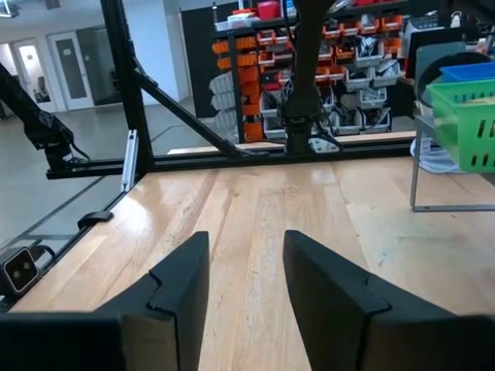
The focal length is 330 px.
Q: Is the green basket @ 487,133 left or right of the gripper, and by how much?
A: right: 191 millimetres
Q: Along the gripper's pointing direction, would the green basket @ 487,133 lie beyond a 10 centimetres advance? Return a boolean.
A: true
